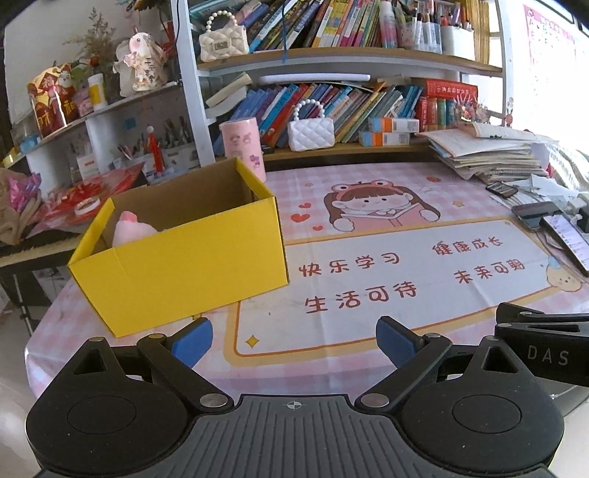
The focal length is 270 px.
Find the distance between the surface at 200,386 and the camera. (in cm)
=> approximately 6 cm
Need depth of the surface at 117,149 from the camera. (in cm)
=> approximately 81 cm
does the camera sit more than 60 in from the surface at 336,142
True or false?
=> false
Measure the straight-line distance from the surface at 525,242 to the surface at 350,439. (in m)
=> approximately 0.50 m
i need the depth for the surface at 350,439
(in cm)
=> approximately 5 cm
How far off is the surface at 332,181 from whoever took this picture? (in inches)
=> approximately 24 in
